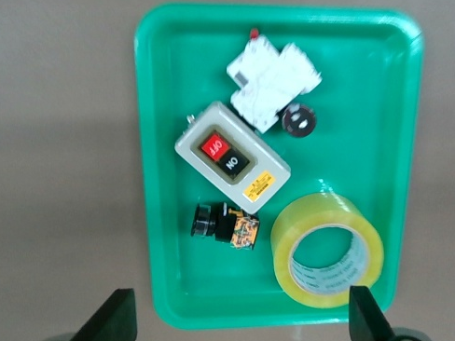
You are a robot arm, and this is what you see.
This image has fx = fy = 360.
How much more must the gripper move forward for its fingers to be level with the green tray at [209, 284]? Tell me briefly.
23.8 centimetres.

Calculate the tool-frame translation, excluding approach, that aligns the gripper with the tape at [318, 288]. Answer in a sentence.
It's 6.4 centimetres right and 9.4 centimetres down in the gripper's frame.

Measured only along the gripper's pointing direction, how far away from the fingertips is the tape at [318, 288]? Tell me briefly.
About 20.9 centimetres along the axis.

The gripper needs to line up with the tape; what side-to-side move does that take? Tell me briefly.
Roughly 6.4 centimetres right for the tape.

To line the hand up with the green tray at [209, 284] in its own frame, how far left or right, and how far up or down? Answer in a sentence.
It's 5.6 centimetres left and 10.3 centimetres down.

